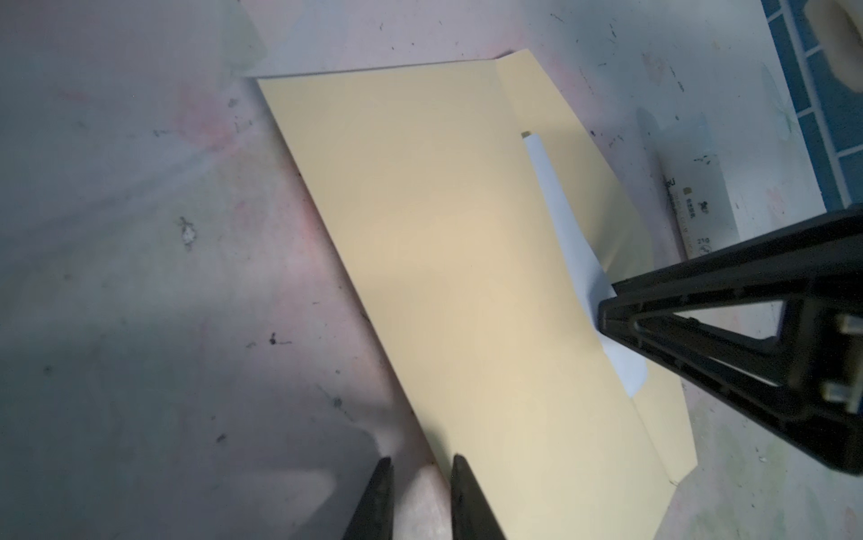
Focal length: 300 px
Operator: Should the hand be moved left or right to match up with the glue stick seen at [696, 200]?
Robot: right
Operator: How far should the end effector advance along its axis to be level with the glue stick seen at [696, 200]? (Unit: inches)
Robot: 4.9
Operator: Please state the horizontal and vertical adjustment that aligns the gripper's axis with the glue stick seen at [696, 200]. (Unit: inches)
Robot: 6.7 right, then 2.1 up
